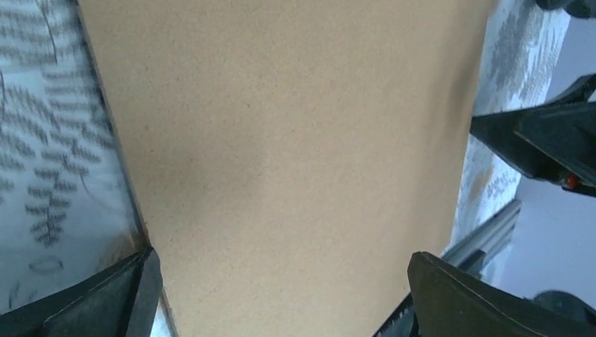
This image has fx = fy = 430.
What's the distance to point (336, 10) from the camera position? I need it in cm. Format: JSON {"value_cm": 19.3}
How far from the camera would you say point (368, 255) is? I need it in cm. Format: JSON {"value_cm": 29.3}
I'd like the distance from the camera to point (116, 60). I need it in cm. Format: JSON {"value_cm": 12.2}
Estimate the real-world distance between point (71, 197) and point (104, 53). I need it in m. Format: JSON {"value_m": 0.042}
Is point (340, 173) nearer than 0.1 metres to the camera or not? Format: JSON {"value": false}
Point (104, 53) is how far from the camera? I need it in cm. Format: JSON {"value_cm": 11.8}
